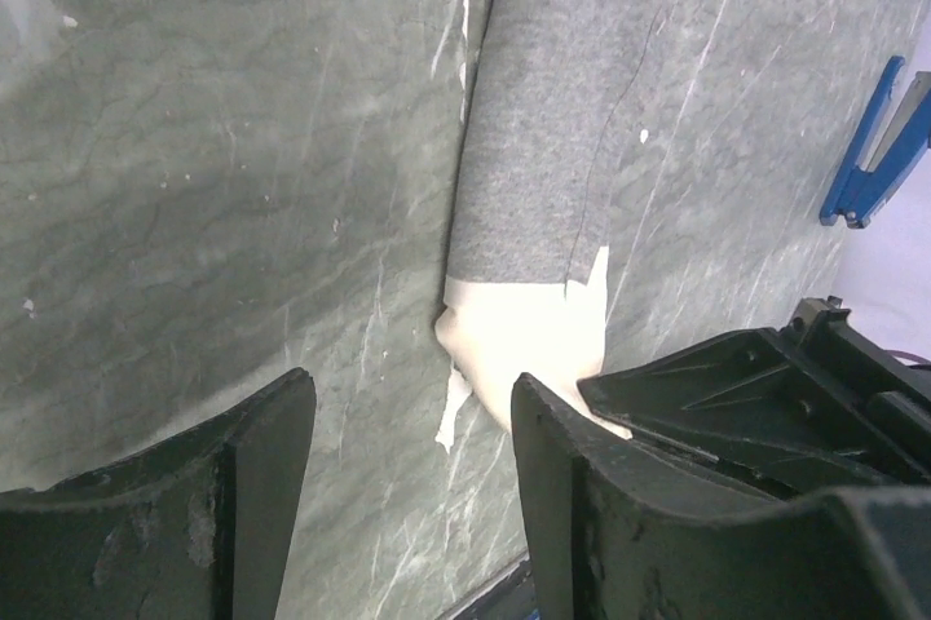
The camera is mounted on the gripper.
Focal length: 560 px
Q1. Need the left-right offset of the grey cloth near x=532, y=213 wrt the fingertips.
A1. Right 1.5 inches.

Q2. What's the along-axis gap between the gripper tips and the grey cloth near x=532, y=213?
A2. About 2.6 inches.

